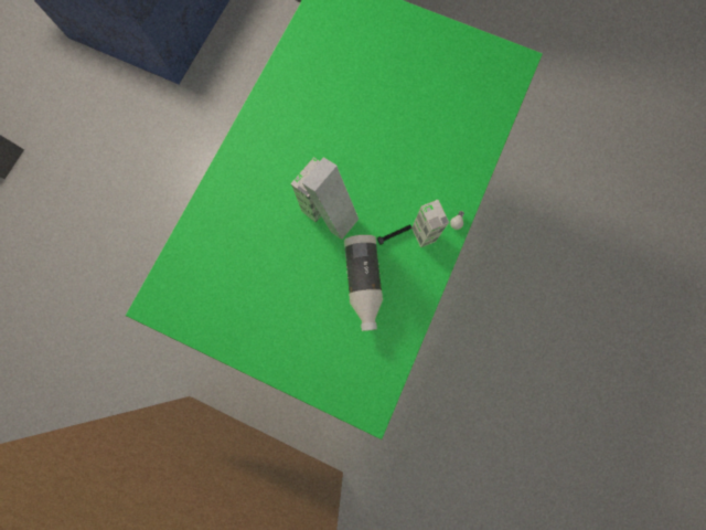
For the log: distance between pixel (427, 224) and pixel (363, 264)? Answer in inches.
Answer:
Approx. 5.7 in.
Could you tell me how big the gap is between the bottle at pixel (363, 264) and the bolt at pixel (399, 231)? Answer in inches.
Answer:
Approx. 0.3 in.
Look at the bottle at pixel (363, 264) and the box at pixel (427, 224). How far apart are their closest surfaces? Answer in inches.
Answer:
Approx. 3.3 in.
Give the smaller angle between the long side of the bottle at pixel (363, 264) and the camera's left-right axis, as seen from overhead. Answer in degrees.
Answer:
Approx. 84°.
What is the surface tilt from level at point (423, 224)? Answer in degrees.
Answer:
Approx. 89°.
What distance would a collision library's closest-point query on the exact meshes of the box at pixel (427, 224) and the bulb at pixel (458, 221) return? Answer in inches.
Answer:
Approx. 1.6 in.
